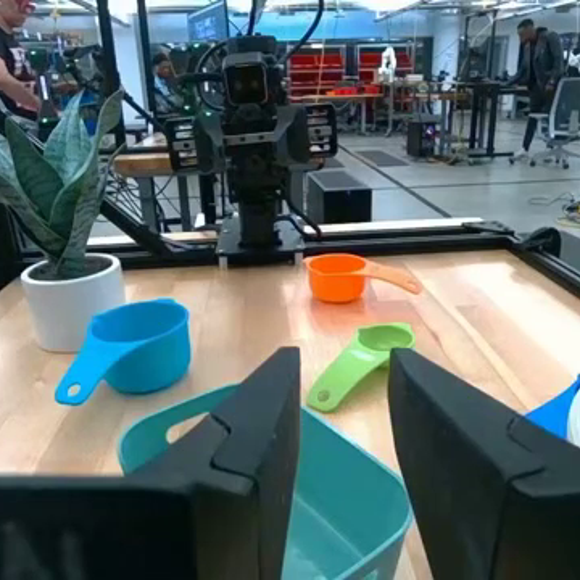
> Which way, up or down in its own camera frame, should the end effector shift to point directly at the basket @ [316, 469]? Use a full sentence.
Per the wrist feed, pointing the jaws at the basket @ [316, 469] needs a move down.
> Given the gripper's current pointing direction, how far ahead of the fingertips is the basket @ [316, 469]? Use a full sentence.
Ignoring sideways offset, the basket @ [316, 469] is ahead of the fingertips along the approach axis by 155 millimetres.
